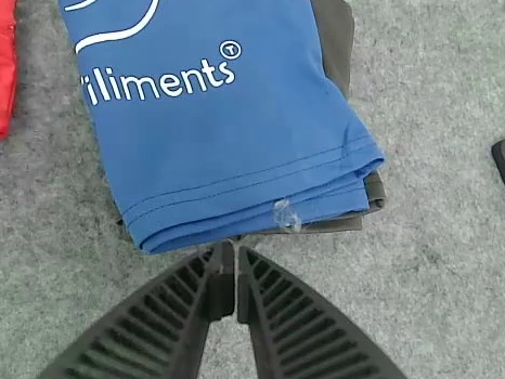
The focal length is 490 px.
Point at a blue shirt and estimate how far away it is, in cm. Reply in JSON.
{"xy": [204, 134], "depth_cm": 25.9}
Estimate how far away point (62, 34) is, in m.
0.28
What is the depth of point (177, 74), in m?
0.27
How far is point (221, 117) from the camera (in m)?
0.27
